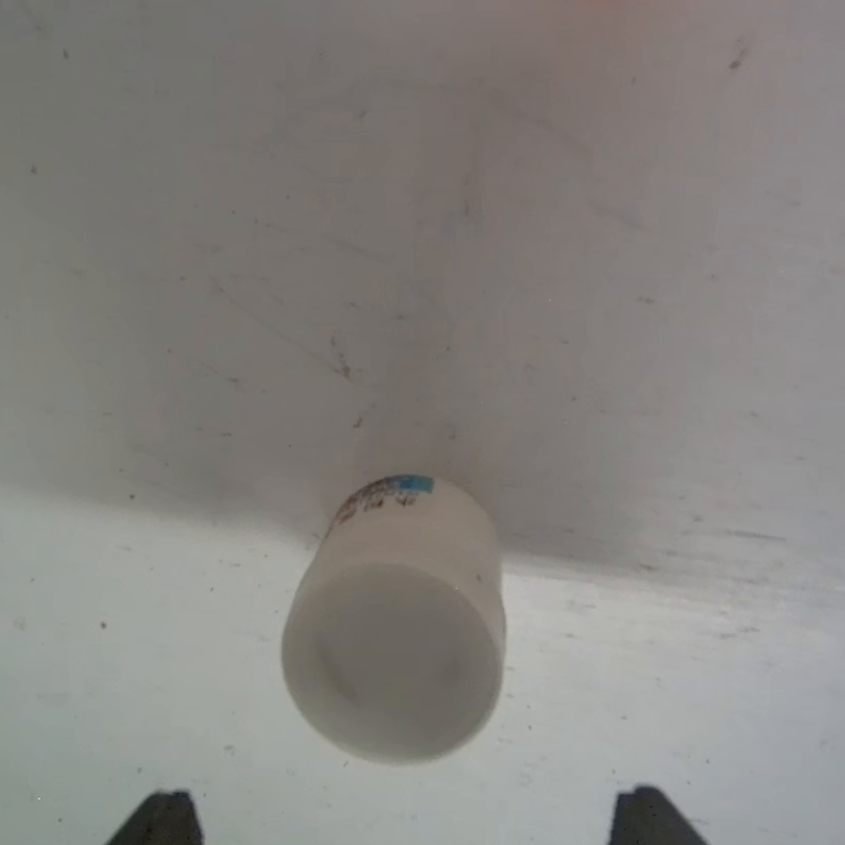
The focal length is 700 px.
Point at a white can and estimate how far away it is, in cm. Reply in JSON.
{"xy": [394, 634], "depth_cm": 10.2}
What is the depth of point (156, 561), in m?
0.14
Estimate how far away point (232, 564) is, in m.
0.14
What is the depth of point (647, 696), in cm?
13.8
